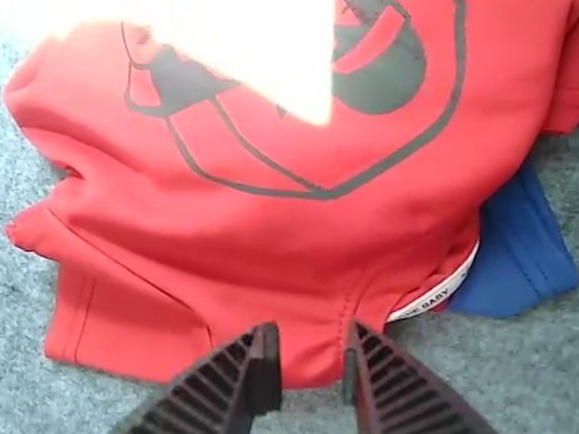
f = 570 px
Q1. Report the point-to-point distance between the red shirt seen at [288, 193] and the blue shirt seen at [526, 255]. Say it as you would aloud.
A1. Four inches

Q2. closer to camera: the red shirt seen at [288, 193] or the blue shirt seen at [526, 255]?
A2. The red shirt

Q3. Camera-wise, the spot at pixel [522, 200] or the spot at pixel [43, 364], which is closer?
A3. The spot at pixel [522, 200]

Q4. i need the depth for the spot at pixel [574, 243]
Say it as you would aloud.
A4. Nine inches

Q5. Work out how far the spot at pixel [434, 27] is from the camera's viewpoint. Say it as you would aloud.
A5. Eight inches

